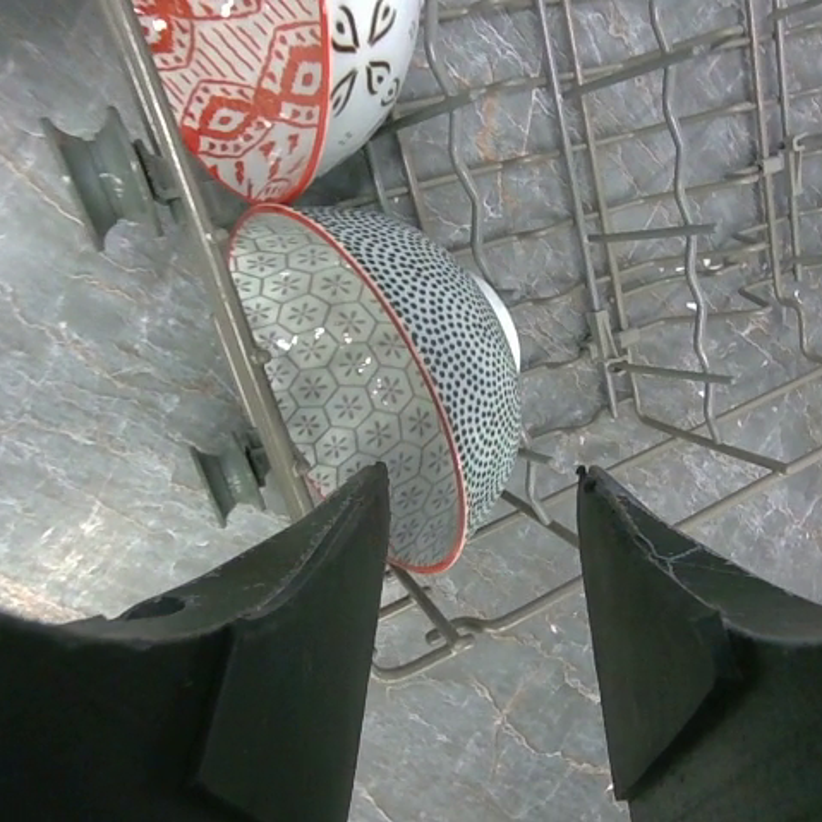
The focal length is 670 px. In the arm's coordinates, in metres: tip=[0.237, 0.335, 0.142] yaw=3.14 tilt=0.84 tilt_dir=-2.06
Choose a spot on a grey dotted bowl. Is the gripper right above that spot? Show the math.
Grey dotted bowl: pixel (373, 368)
Where the gripper would land: (456, 475)
Gap right in the image ~ -0.018 m
Gap up in the image ~ 0.026 m
Image right, in the arm's axes = (cos(yaw), sin(yaw)) = (cos(3.14), sin(3.14)) = (-1.000, 0.002)
Image up, in the arm's axes = (-sin(yaw), cos(yaw)) = (-0.002, -1.000)
Move = gap right * image right + gap up * image up = -0.018 * (-1.000, 0.002) + 0.026 * (-0.002, -1.000) = (0.018, -0.026) m
New position = tip + move = (0.237, 0.335) + (0.018, -0.026) = (0.255, 0.309) m
Distance to move = sqrt(0.018**2 + (-0.026)**2) = 0.032 m
Lined up (within 0.02 m)? 0.032 >= 0.02, so no
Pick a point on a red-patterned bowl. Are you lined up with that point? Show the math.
Red-patterned bowl: pixel (270, 78)
Where the gripper would land: (456, 475)
Gap right in the image ~ -0.036 m
Gap up in the image ~ 0.088 m
Image right, in the arm's axes = (cos(yaw), sin(yaw)) = (cos(3.14), sin(3.14)) = (-1.000, 0.002)
Image up, in the arm's axes = (-sin(yaw), cos(yaw)) = (-0.002, -1.000)
Move = gap right * image right + gap up * image up = -0.036 * (-1.000, 0.002) + 0.088 * (-0.002, -1.000) = (0.036, -0.088) m
New position = tip + move = (0.237, 0.335) + (0.036, -0.088) = (0.273, 0.247) m
Distance to move = sqrt(0.036**2 + (-0.088)**2) = 0.095 m
Lined up (within 0.02 m)? 0.095 >= 0.02, so no
